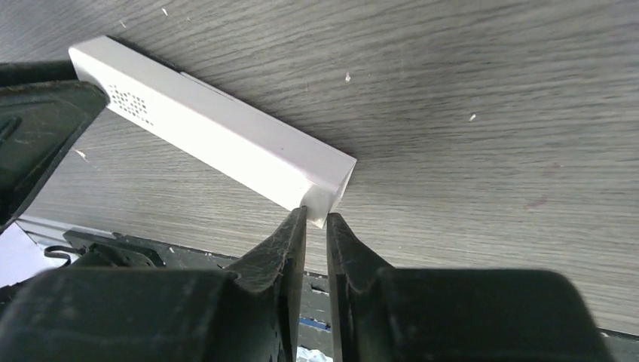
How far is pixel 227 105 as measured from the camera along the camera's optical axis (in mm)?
153

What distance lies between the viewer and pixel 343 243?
0.10 meters

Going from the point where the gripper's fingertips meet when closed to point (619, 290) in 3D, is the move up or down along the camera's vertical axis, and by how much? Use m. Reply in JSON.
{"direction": "down", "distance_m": 0.027}

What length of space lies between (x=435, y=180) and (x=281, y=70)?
82mm

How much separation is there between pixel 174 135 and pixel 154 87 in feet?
0.08

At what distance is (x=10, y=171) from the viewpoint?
15.4cm

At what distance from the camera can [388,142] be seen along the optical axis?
0.458ft

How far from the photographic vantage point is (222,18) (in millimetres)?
141

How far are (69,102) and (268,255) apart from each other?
138 mm

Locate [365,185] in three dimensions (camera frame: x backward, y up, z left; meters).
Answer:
(-0.159, -0.001, -0.021)

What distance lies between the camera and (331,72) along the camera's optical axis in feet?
0.43

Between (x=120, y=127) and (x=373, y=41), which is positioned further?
(x=120, y=127)

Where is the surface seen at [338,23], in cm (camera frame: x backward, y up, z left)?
(-12.0, 5.8, -0.6)

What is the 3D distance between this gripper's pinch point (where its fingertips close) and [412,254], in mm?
60

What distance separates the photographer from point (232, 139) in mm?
143

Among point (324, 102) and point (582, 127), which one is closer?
point (582, 127)

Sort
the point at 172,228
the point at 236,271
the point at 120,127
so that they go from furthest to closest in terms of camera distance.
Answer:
the point at 172,228
the point at 120,127
the point at 236,271

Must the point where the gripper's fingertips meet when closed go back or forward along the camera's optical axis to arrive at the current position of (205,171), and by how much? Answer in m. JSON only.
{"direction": "forward", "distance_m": 0.064}

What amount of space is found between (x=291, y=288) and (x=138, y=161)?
0.21 metres

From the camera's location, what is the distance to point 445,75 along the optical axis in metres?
0.11

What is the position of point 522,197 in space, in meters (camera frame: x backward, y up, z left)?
(-0.126, -0.006, -0.079)

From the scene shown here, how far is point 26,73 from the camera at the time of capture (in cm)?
15.9

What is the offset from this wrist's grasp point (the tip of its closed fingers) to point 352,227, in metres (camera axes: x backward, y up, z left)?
(-0.031, -0.008, -0.020)

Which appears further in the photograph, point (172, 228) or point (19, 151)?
point (172, 228)

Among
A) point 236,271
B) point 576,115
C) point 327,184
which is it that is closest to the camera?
point 236,271

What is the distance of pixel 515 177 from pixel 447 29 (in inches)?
2.39

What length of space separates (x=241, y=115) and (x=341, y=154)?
0.164ft
